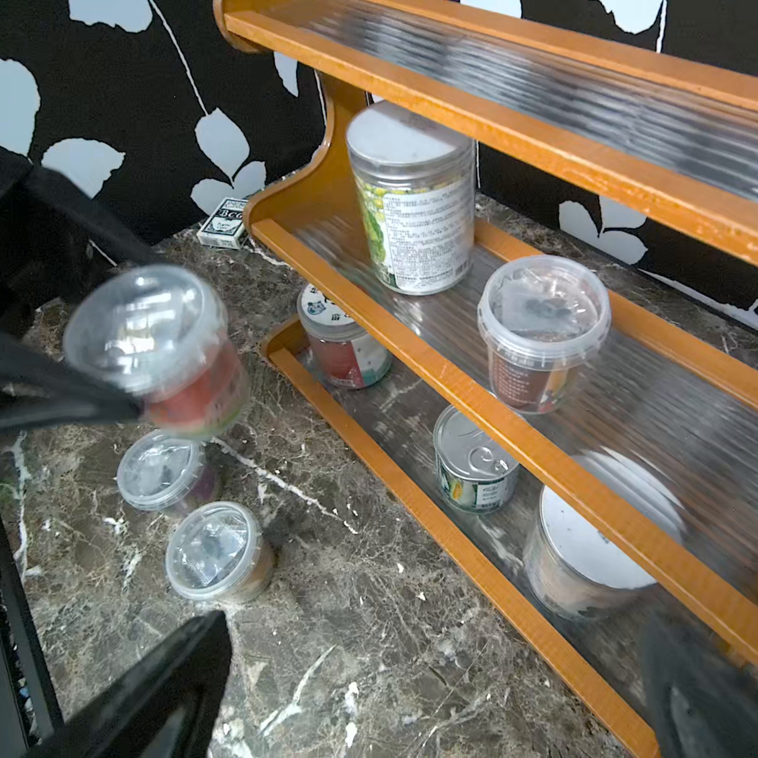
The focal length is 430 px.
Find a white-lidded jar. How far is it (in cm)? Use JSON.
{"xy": [410, 159], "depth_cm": 25.1}
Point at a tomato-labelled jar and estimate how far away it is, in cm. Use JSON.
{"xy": [144, 338], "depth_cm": 20.0}
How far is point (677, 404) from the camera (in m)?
0.266
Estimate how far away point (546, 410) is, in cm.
26.2
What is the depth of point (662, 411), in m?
0.265
